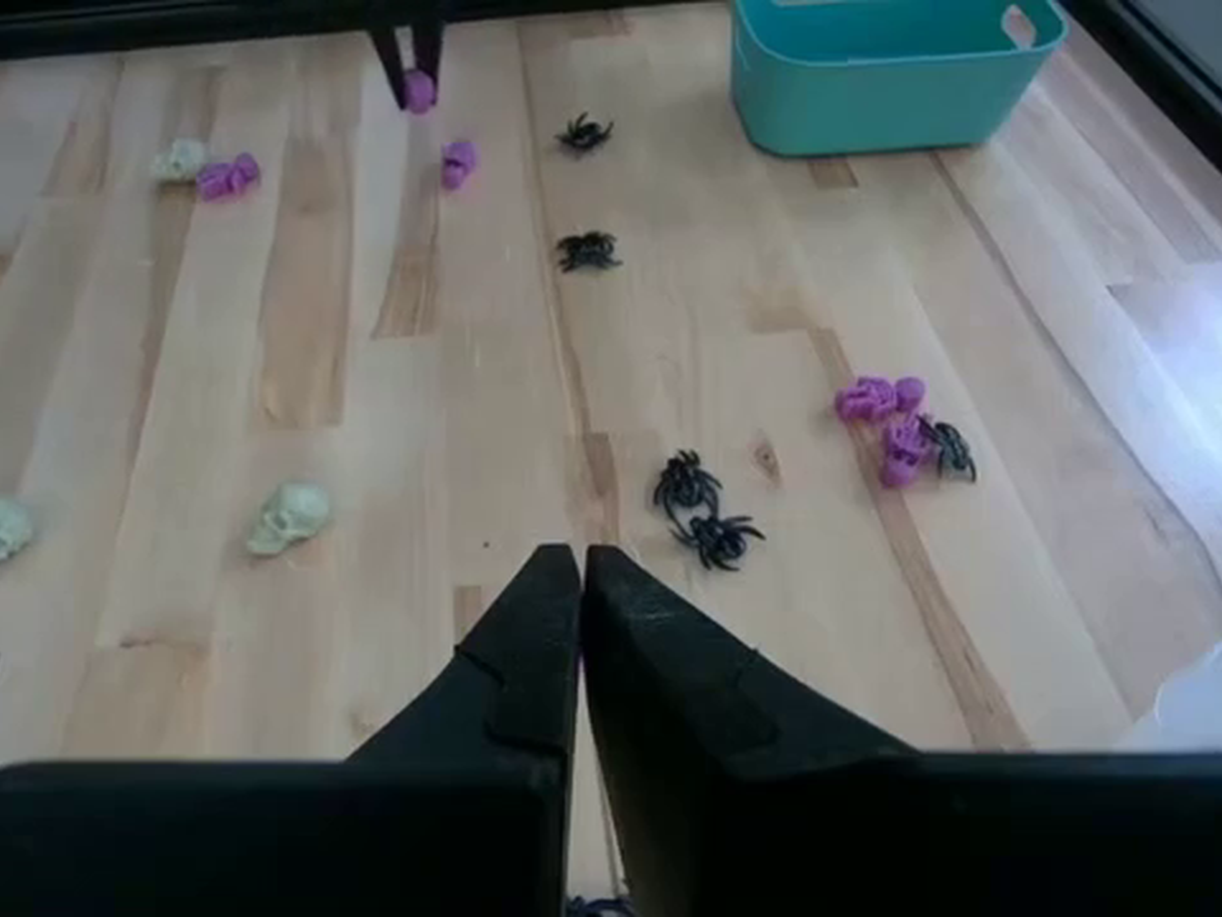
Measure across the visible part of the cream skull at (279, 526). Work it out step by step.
Physical size ~ 3.5 cm
Edges: (253, 554), (319, 487)
Size in the image = sqrt((319 - 253)**2 + (554 - 487)**2) = 94 px
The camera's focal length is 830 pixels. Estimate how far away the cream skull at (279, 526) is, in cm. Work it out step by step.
Distance = focal length * physical size / size in the image = 830 * 3.5 / 94 = 30.9 cm
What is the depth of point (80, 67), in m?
0.527
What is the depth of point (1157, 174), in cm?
42.2
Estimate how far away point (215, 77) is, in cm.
51.5
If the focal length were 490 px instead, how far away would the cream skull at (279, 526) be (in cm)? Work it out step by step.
Distance = focal length * physical size / size in the image = 490 * 3.5 / 94 = 18.2 cm
